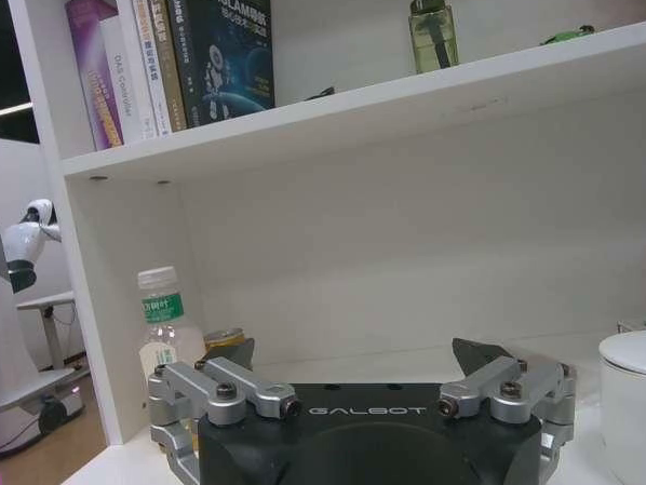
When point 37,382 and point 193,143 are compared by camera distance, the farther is point 37,382.
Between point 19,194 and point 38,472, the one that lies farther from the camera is point 19,194.
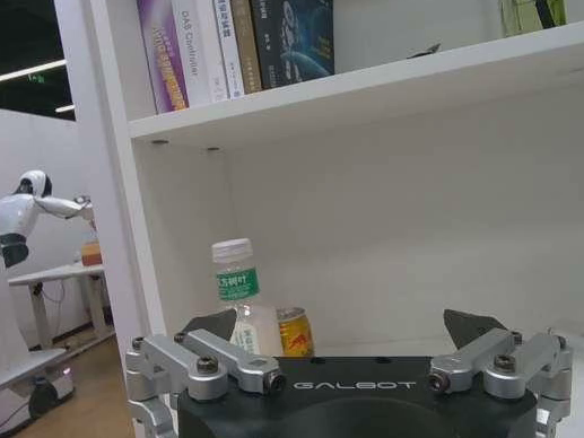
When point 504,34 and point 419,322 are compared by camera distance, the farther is point 419,322.
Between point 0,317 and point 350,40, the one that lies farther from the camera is point 0,317.
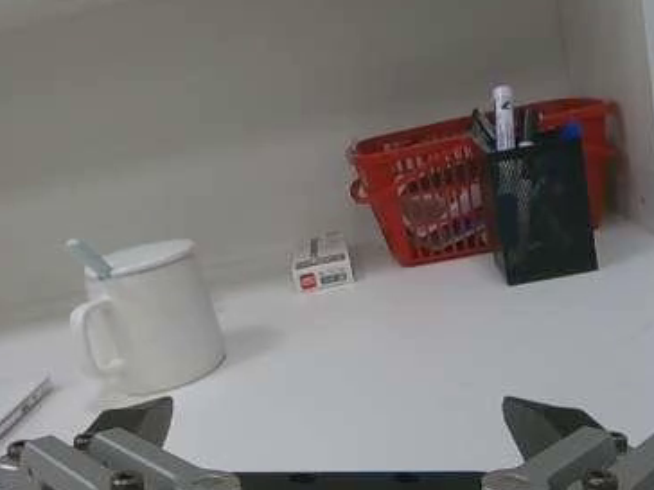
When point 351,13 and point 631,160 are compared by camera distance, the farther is point 351,13.
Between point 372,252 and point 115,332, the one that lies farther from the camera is point 372,252.
